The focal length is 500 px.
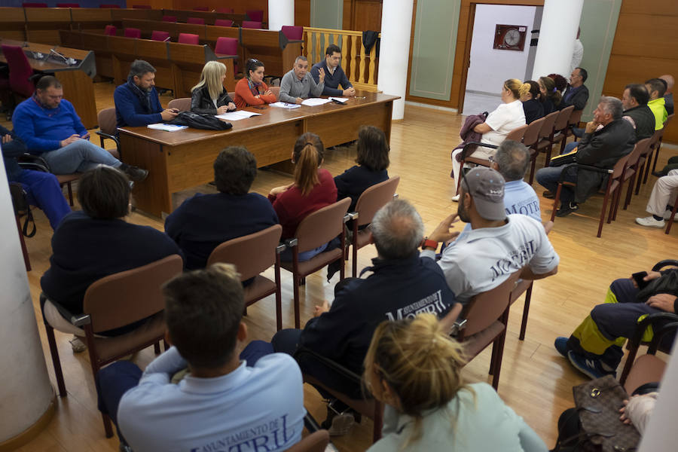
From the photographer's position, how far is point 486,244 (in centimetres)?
217

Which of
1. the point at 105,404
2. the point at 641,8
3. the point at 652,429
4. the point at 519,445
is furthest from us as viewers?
the point at 641,8

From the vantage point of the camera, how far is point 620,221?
197 inches

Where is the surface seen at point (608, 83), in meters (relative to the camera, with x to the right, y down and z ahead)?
(4.41, -2.34, 8.15)

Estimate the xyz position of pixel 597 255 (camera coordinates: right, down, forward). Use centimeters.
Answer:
(221, 25, 425)

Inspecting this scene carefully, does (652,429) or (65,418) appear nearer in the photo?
(652,429)

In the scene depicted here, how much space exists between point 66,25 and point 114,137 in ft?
27.4

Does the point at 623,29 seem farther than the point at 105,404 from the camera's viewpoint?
Yes

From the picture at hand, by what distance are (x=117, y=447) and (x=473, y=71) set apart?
37.4 feet

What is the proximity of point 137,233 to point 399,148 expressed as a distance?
544 centimetres

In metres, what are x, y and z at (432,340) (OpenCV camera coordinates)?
(0.22, 0.27, 1.18)

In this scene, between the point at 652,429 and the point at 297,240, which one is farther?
the point at 297,240

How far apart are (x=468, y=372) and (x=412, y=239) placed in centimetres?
132

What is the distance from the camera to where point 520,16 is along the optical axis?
10586mm

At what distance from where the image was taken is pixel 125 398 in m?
1.32

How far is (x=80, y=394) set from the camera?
8.32 ft

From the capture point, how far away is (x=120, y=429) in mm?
1407

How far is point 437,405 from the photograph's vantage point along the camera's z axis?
46.0 inches

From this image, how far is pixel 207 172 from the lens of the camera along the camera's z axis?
184 inches

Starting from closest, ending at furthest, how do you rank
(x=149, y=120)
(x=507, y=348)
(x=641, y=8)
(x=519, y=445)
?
(x=519, y=445)
(x=507, y=348)
(x=149, y=120)
(x=641, y=8)

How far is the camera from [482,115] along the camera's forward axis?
5.12 m

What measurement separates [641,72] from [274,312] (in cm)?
748

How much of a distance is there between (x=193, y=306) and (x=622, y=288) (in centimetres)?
247
